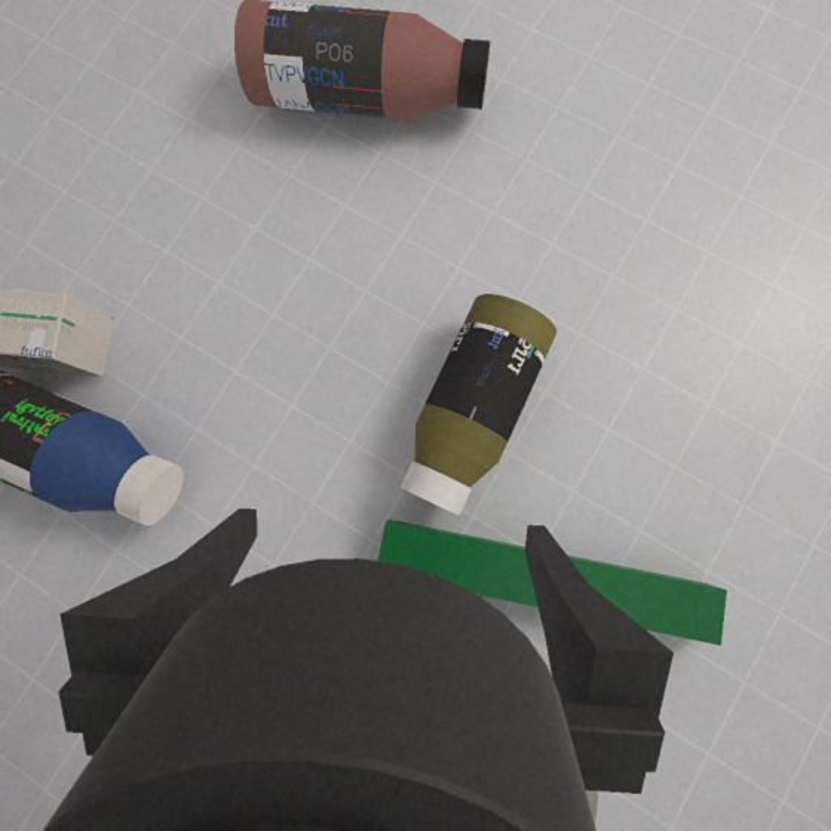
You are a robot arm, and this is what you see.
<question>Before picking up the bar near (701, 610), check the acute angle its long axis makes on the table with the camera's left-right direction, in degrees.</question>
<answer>11</answer>
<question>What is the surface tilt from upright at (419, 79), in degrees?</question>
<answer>34</answer>
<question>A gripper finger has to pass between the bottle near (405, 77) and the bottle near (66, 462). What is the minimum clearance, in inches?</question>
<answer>7.1</answer>
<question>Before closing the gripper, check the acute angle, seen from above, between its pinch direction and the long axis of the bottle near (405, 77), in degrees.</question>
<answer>5</answer>
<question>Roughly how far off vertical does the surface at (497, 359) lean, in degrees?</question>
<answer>86</answer>
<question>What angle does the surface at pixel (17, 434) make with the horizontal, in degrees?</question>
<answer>9</answer>
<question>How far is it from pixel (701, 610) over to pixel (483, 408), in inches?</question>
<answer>5.2</answer>
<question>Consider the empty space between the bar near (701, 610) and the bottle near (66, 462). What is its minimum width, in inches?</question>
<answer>4.0</answer>
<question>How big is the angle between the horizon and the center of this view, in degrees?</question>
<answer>81</answer>
